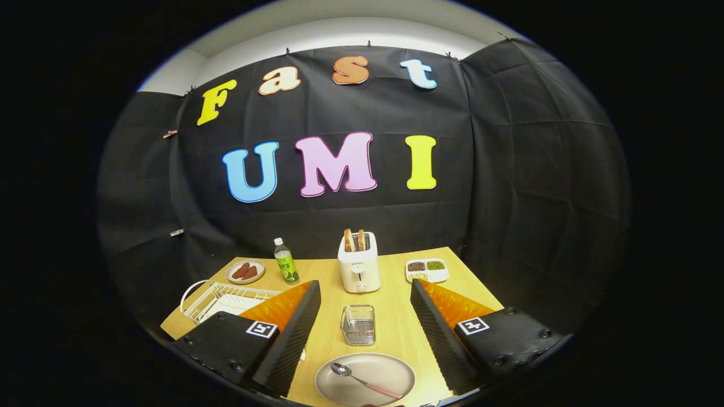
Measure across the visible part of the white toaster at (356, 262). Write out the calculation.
Real size ≈ 11.3 cm
Endpoints: (339, 265), (377, 260)
Apparent size = √((377 − 339)² + (265 − 260)²) = 38 px
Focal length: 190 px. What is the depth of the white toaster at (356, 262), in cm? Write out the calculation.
Depth = focal length × real size ÷ apparent size = 190 × 11.3 ÷ 38 = 56.5 cm
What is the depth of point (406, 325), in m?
0.40
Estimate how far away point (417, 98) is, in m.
0.75
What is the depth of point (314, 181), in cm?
79.0
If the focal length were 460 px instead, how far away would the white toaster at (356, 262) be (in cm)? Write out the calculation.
Depth = focal length × real size ÷ apparent size = 460 × 11.3 ÷ 38 = 136.8 cm
